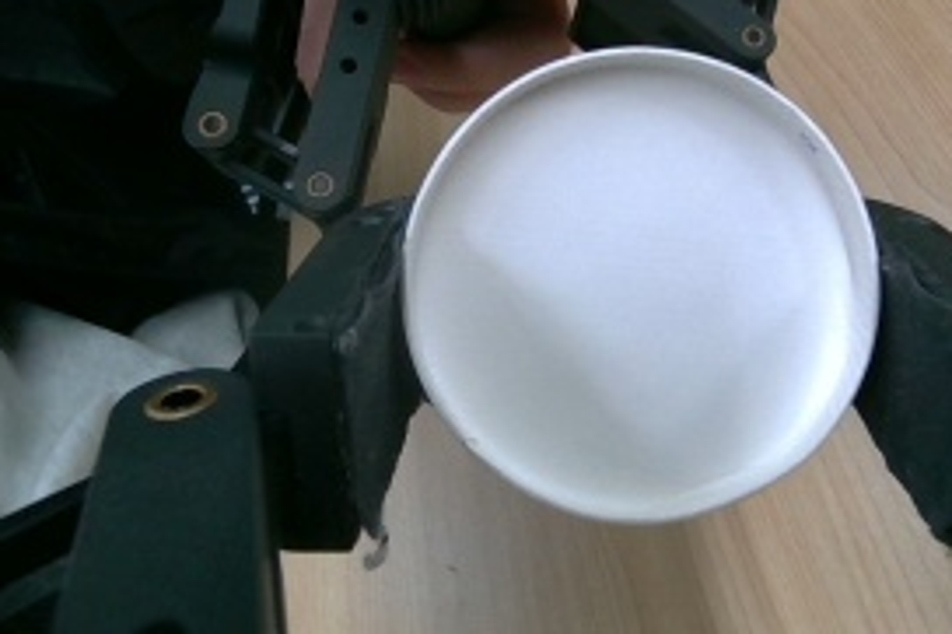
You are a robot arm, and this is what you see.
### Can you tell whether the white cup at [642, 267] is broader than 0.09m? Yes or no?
No.

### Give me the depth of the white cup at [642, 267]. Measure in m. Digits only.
0.084

